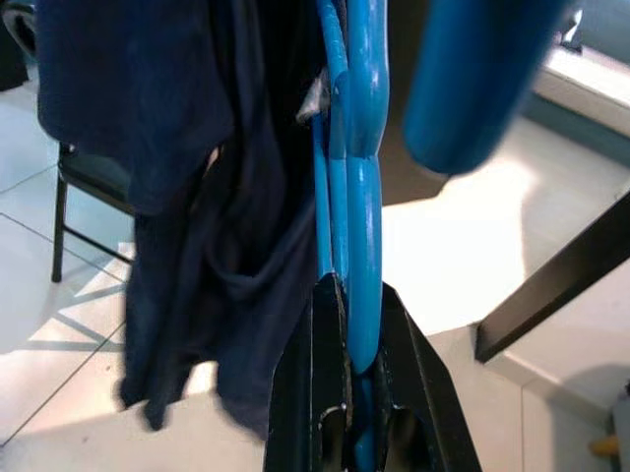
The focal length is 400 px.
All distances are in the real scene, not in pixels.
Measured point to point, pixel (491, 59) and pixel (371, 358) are 5.2 cm apart.
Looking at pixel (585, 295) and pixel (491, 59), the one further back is pixel (585, 295).
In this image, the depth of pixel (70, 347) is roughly 88.2 cm.
